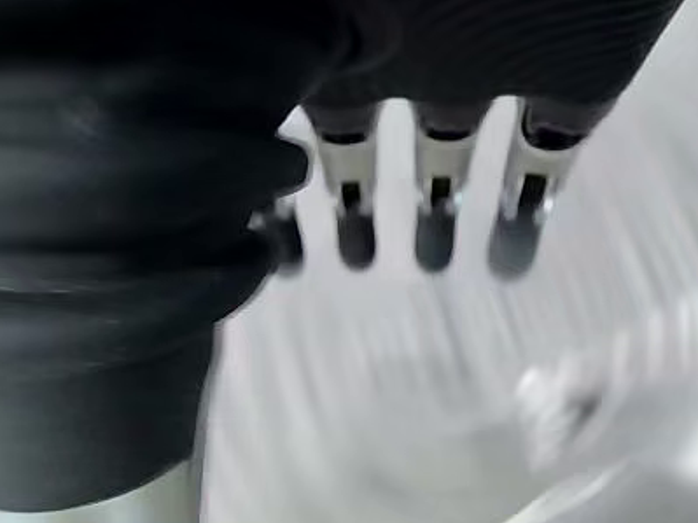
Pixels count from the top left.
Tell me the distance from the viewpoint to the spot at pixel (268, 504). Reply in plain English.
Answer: Looks like 25.8 inches.
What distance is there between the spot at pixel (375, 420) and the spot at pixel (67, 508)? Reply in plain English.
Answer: Estimated: 21.9 inches.
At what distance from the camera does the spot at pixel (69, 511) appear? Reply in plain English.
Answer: Depth: 3.0 inches.
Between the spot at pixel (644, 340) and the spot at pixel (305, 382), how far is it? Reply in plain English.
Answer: Estimated: 14.9 inches.
